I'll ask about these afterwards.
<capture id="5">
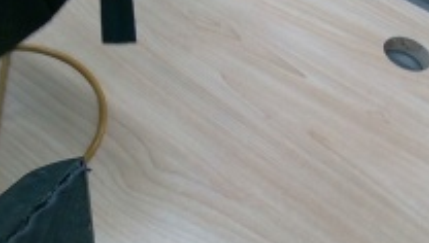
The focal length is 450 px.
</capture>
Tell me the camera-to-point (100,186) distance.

31.4 centimetres

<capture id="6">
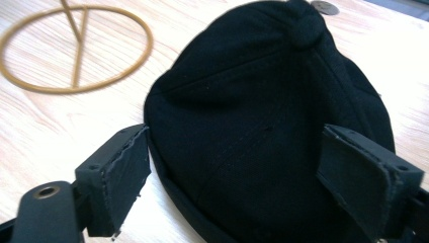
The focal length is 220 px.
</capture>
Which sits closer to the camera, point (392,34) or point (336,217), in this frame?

point (336,217)

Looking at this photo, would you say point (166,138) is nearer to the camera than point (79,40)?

yes

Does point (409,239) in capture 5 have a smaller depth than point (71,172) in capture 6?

no

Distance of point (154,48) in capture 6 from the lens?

26.0 centimetres

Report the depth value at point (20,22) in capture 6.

26.0 centimetres

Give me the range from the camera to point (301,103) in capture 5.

38.2 centimetres

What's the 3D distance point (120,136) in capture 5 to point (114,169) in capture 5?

2.9 centimetres

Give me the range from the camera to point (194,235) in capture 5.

29.7 centimetres

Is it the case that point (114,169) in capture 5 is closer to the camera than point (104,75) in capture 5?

yes

